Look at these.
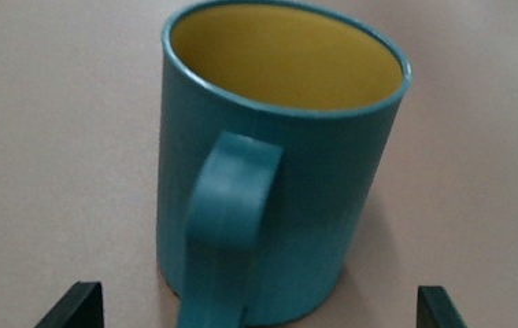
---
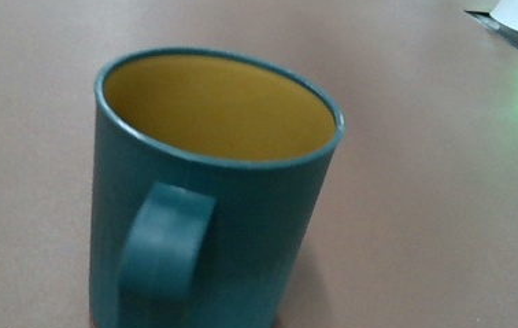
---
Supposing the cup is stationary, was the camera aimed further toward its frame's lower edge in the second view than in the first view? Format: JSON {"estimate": "no"}
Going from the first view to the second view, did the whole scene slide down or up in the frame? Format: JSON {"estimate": "down"}
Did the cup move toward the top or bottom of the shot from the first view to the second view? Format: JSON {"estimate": "bottom"}
